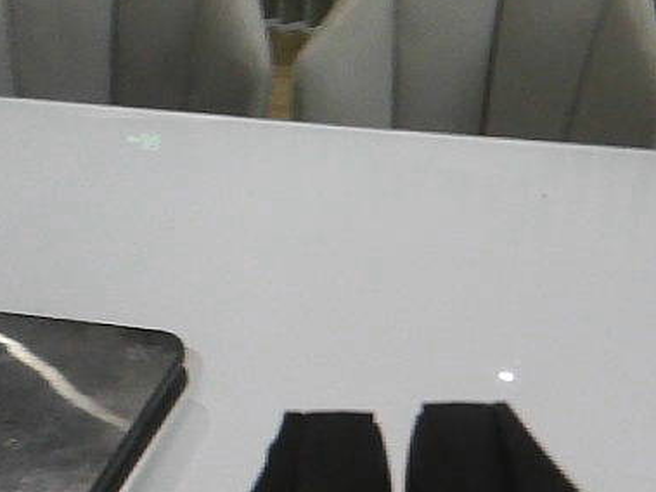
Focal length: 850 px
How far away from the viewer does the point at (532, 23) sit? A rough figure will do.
The picture puts the point at (532, 23) at a depth of 108 cm.
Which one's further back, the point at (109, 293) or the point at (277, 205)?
Of the point at (109, 293) and the point at (277, 205), the more remote from the camera is the point at (277, 205).
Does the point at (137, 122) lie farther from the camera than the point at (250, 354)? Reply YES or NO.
YES.
